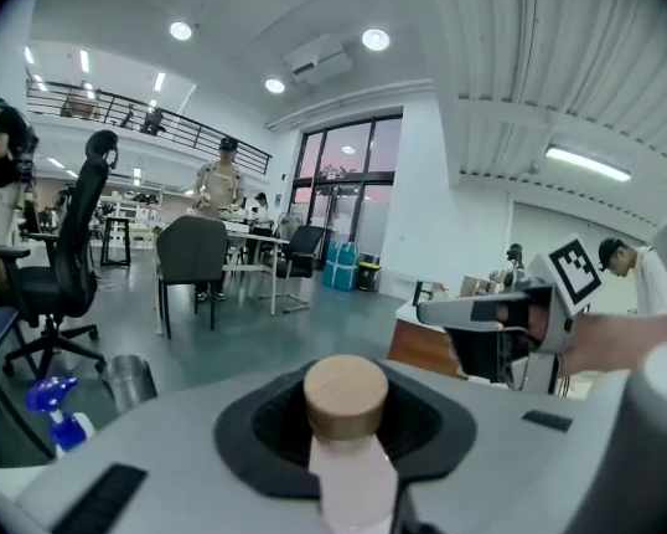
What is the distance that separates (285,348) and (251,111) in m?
6.860

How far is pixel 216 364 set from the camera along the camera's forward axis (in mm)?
894

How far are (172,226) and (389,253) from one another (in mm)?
3440

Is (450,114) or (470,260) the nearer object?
(450,114)

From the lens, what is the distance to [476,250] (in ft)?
9.233

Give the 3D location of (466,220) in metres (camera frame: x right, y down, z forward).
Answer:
(2.414, -0.855, 2.903)

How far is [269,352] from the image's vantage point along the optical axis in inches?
45.20

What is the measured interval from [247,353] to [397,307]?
233.4cm

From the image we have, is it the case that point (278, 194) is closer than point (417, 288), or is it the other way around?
point (417, 288)

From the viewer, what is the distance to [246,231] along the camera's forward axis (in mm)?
1490

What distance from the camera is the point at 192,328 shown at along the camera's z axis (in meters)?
1.159

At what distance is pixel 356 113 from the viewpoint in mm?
4050

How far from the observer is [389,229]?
3.624 metres

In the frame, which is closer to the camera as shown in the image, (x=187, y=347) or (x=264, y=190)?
(x=187, y=347)

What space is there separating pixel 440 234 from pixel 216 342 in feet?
11.896

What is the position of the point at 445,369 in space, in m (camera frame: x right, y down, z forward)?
(0.568, 0.523, 0.790)

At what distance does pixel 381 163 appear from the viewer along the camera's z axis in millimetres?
4055

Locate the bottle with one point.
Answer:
[344,400]
